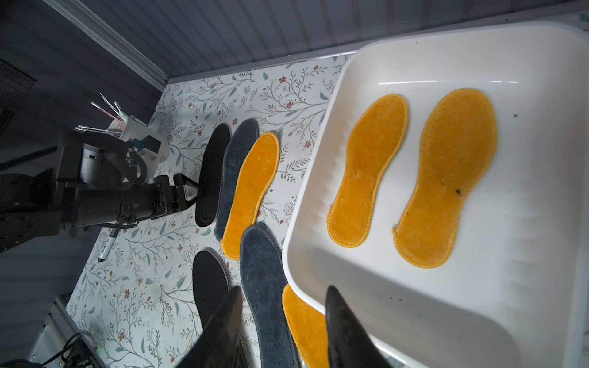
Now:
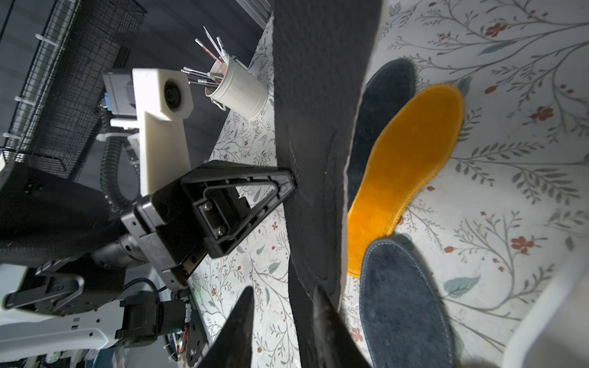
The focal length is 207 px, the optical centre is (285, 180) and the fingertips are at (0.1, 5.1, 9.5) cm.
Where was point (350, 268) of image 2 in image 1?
[233, 255]
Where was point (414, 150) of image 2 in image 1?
[260, 170]
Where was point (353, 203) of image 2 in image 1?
[230, 210]
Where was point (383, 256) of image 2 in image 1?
[250, 237]
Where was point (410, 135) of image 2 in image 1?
[257, 162]
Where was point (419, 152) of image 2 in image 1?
[262, 170]
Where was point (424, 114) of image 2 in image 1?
[262, 149]
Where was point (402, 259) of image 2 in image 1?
[259, 235]
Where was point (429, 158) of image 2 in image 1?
[267, 173]
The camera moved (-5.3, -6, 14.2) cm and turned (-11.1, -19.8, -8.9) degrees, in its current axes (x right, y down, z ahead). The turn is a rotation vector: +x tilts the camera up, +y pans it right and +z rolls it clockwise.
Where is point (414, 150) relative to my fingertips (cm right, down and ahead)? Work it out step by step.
In image 1: (260, 170)
Lens distortion: small
Without the rotation = (260, 170) rotated by (11.1, 19.8, 8.9) degrees = (338, 130)
Shift in x = 338 - 414 = -76 px
Pixels from centre = 338 - 285 = 53 px
Depth = (focal length * move right - pixels from centre * move ahead) / shift = (207 * (-5.3) - 53 * 14.2) / (-76) = (-1097.1 - 752.6) / (-76) = -1849.7 / (-76) = 24.3 cm
Right of the camera ≈ 15.3 cm
Down from the camera ≈ -3.3 cm
Offset = (right, down, depth) - fingertips = (15.3, -3.3, 24.3) - (0.1, 5.1, 9.5) = (15.2, -8.4, 14.8) cm
Between the fingers? no
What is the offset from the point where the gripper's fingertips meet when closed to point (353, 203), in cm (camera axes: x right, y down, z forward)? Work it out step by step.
In image 1: (230, 210)
Lens distortion: small
Without the rotation = (230, 210) rotated by (11.1, 19.8, 8.9) degrees = (302, 166)
Shift in x = 302 - 353 = -51 px
Pixels from centre = 302 - 285 = 17 px
Depth = (focal length * move right - pixels from centre * move ahead) / shift = (207 * (-5.3) - 17 * 14.2) / (-51) = (-1097.1 - 241.4) / (-51) = -1338.5 / (-51) = 26.2 cm
Right of the camera ≈ 8.7 cm
Down from the camera ≈ 2.7 cm
Offset = (right, down, depth) - fingertips = (8.7, 2.7, 26.2) - (0.1, 5.1, 9.5) = (8.6, -2.4, 16.7) cm
Between the fingers? no
